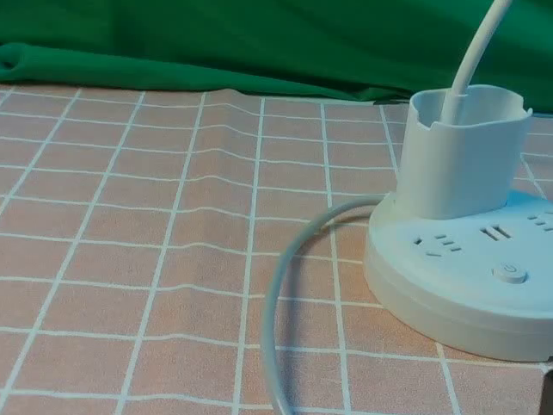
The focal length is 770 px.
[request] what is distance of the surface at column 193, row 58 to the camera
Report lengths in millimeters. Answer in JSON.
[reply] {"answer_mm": 644}
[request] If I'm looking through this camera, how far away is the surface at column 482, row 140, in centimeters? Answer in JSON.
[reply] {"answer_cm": 39.2}
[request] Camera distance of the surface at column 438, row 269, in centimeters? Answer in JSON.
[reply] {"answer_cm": 37.3}
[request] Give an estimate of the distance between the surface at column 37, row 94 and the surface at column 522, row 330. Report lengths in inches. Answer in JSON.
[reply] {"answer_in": 16.2}
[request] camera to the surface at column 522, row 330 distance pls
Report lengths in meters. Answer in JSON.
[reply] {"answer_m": 0.352}
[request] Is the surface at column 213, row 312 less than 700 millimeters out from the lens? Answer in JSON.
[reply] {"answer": true}
